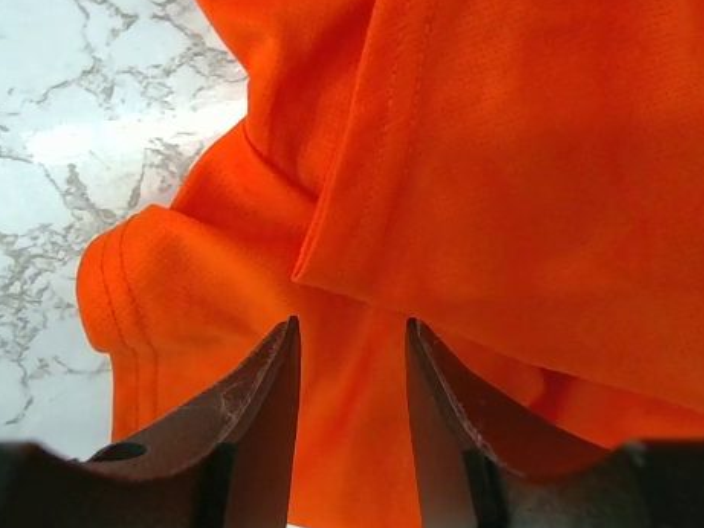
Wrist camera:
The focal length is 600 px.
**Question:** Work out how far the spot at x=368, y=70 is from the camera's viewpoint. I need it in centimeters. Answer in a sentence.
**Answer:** From the viewpoint of this photo, the spot at x=368, y=70 is 14.0 cm away.

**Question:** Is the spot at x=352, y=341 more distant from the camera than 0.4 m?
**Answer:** Nope.

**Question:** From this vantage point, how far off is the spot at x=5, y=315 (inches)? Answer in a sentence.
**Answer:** Relative to the camera, the spot at x=5, y=315 sits at a depth of 7.7 in.

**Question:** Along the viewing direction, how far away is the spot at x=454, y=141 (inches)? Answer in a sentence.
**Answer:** The distance between the lens and the spot at x=454, y=141 is 5.8 in.

